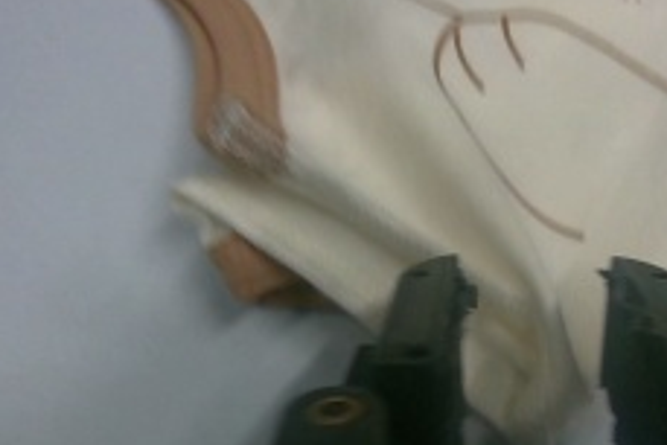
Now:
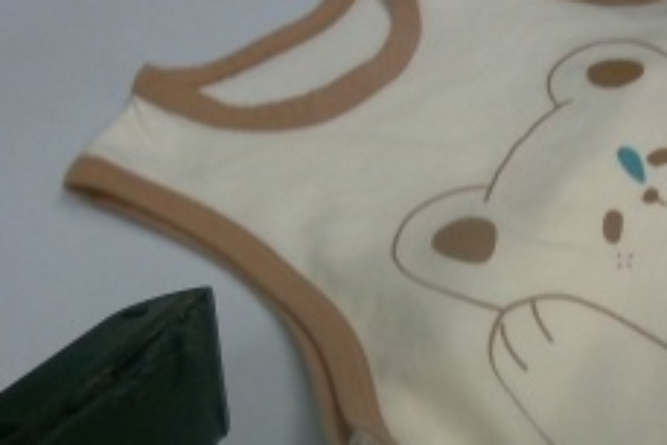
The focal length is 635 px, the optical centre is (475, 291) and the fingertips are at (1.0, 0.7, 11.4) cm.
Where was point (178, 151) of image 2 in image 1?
out of view
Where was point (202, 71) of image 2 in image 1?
out of view
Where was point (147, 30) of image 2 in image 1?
out of view
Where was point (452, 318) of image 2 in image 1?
[392, 15]
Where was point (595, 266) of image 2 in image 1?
out of view
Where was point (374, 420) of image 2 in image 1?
[264, 108]
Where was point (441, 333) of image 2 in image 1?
[374, 31]
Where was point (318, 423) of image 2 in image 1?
[200, 125]
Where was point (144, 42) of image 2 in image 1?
out of view
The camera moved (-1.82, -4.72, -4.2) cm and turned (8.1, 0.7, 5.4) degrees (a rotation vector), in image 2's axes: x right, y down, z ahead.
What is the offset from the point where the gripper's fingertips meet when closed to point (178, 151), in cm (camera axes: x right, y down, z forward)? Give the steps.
Match in image 1: out of view, so can't triangulate
Depth by eye ≈ 21.9 cm
Right of the camera = (x − centre x) × depth ÷ focal length = (178 − 475) × 21.9 ÷ 635 = -10.2 cm
Down from the camera = (y − centre y) × depth ÷ focal length = (151 − 291) × 21.9 ÷ 635 = -4.8 cm
From the fingertips = (right, down, depth) − fingertips = (-10.2, -4.8, 21.9) − (1.0, 0.7, 11.4) = (-11.2, -5.5, 10.5) cm
Is that point where the fingertips would close? no
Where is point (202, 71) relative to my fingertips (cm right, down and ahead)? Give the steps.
Match in image 1: out of view, so can't triangulate
Depth by eye ≈ 24.2 cm
Right of the camera ≈ -10.5 cm
Down from the camera ≈ -8.5 cm
From the fingertips = (right, down, depth) − fingertips = (-10.5, -8.5, 24.2) − (1.0, 0.7, 11.4) = (-11.5, -9.2, 12.8) cm
Is that point where the fingertips would close? no
